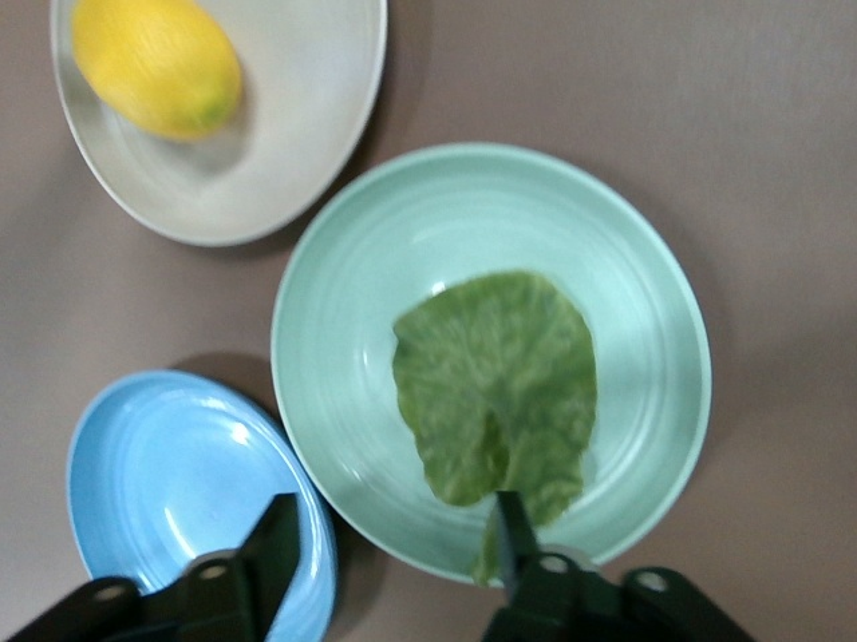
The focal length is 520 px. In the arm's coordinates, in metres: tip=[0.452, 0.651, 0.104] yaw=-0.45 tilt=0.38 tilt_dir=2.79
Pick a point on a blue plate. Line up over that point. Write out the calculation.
Blue plate: at (162, 483)
Spot straight below the gripper: (469, 430)
Offset right in the picture ≈ -0.206 m
Offset up in the picture ≈ -0.065 m
Picture right, in the arm's axes = (cos(yaw), sin(yaw)) = (cos(-0.45), sin(-0.45)) = (0.900, -0.435)
Picture up, in the arm's axes = (-sin(yaw), cos(yaw)) = (0.435, 0.900)
Move = offset right × picture right + offset up × picture up = -0.206 × (0.900, -0.435) + (-0.065) × (0.435, 0.900) = (-0.214, 0.031) m
Goal = tip + move = (0.452, 0.651) + (-0.214, 0.031) = (0.238, 0.682) m
Distance to move = √((-0.214)² + 0.031²) = 0.216 m
Lined up before the move (within 0.02 m)? 0.216 ≥ 0.02, so no
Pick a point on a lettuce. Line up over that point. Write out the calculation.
Lettuce: at (502, 388)
Spot straight below the gripper: (469, 430)
Offset right in the picture ≈ 0.015 m
Offset up in the picture ≈ 0.019 m
Picture right, in the arm's axes = (cos(yaw), sin(yaw)) = (cos(-0.45), sin(-0.45)) = (0.900, -0.435)
Picture up, in the arm's axes = (-sin(yaw), cos(yaw)) = (0.435, 0.900)
Move = offset right × picture right + offset up × picture up = 0.015 × (0.900, -0.435) + 0.019 × (0.435, 0.900) = (0.022, 0.011) m
Goal = tip + move = (0.452, 0.651) + (0.022, 0.011) = (0.474, 0.662) m
Distance to move = √(0.022² + 0.011²) = 0.025 m
Lined up before the move (within 0.02 m)? 0.025 ≥ 0.02, so no
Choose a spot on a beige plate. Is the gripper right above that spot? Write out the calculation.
Beige plate: at (301, 121)
Spot straight below the gripper: (469, 430)
Offset right in the picture ≈ -0.089 m
Offset up in the picture ≈ 0.145 m
Picture right, in the arm's axes = (cos(yaw), sin(yaw)) = (cos(-0.45), sin(-0.45)) = (0.900, -0.435)
Picture up, in the arm's axes = (-sin(yaw), cos(yaw)) = (0.435, 0.900)
Move = offset right × picture right + offset up × picture up = -0.089 × (0.900, -0.435) + 0.145 × (0.435, 0.900) = (-0.017, 0.169) m
Goal = tip + move = (0.452, 0.651) + (-0.017, 0.169) = (0.435, 0.820) m
Distance to move = √((-0.017)² + 0.169²) = 0.170 m
Lined up (within 0.02 m)? 0.170 ≥ 0.02, so no
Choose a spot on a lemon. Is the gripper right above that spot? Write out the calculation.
Lemon: at (154, 60)
Spot straight below the gripper: (469, 430)
Offset right in the picture ≈ -0.127 m
Offset up in the picture ≈ 0.163 m
Picture right, in the arm's axes = (cos(yaw), sin(yaw)) = (cos(-0.45), sin(-0.45)) = (0.900, -0.435)
Picture up, in the arm's axes = (-sin(yaw), cos(yaw)) = (0.435, 0.900)
Move = offset right × picture right + offset up × picture up = -0.127 × (0.900, -0.435) + 0.163 × (0.435, 0.900) = (-0.043, 0.202) m
Goal = tip + move = (0.452, 0.651) + (-0.043, 0.202) = (0.409, 0.853) m
Distance to move = √((-0.043)² + 0.202²) = 0.207 m
Lined up (within 0.02 m)? 0.207 ≥ 0.02, so no
